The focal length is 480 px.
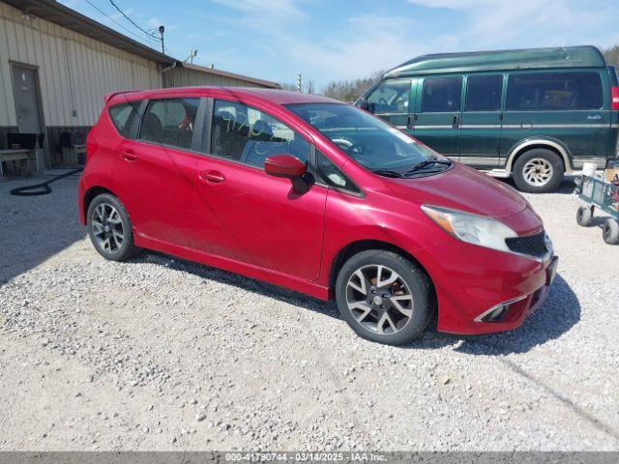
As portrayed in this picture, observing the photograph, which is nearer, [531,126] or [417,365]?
[417,365]

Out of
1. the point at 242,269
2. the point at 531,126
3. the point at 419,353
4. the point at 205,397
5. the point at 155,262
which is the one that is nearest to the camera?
the point at 205,397

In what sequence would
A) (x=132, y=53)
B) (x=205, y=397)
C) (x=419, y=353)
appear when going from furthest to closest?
(x=132, y=53) → (x=419, y=353) → (x=205, y=397)

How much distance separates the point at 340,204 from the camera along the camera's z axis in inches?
129

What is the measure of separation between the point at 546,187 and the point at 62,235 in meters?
8.00

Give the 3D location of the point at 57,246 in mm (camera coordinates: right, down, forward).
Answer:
(-2862, 159, 5449)

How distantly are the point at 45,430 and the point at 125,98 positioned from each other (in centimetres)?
328

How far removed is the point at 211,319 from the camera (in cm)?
364

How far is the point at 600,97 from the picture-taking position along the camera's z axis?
8234mm

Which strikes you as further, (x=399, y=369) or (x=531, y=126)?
(x=531, y=126)

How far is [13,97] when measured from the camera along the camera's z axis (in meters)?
10.3

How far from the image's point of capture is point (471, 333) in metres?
3.07

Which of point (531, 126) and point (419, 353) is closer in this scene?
point (419, 353)

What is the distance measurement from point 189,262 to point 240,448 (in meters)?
2.79

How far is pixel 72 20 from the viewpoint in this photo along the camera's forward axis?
11.4m

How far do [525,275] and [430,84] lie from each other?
7.01m

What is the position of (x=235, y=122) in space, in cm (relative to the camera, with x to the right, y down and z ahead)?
(-60, -90, 391)

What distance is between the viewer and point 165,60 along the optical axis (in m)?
17.8

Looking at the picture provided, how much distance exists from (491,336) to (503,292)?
1.95 ft

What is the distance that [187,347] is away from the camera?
3.23 m

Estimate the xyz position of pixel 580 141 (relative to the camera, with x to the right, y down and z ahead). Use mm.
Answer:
(4797, -1599, 8484)

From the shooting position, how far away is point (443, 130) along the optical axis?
9258 millimetres

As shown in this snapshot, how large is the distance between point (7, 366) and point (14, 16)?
10.0 m
